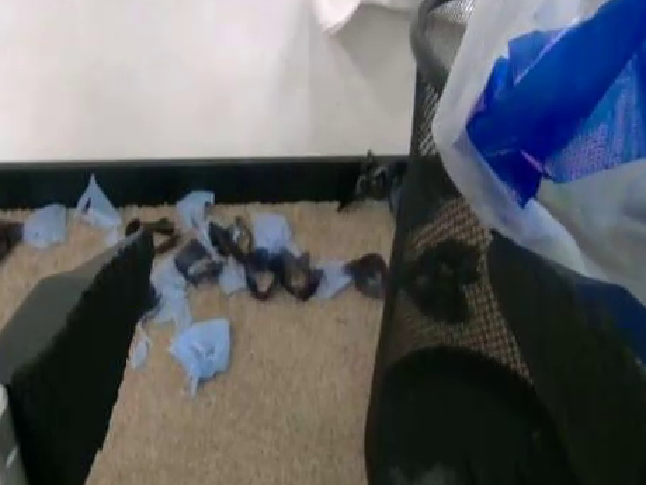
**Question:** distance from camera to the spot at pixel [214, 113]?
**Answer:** 0.540 metres

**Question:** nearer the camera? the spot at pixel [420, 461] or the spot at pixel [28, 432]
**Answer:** The spot at pixel [28, 432]

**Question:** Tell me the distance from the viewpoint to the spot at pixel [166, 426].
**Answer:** 0.392 metres

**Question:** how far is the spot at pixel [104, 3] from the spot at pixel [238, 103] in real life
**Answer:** 0.163 metres

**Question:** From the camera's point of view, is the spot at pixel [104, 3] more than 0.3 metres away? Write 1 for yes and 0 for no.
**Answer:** 1

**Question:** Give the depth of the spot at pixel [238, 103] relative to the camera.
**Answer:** 0.539 metres

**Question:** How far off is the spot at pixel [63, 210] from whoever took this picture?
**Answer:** 0.538 metres

